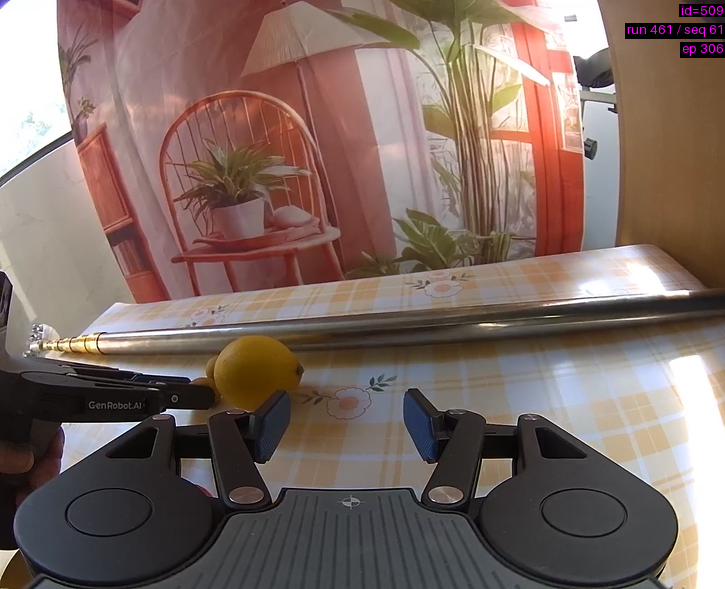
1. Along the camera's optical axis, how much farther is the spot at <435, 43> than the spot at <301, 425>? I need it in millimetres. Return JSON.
{"answer_mm": 194}
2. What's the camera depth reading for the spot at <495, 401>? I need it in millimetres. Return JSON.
{"answer_mm": 202}
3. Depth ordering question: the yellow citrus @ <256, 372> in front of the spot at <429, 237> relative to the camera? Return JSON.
{"answer": true}
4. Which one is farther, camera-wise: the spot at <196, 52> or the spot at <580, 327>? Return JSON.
{"answer": "spot at <196, 52>"}
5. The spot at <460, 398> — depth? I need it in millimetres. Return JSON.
{"answer_mm": 212}
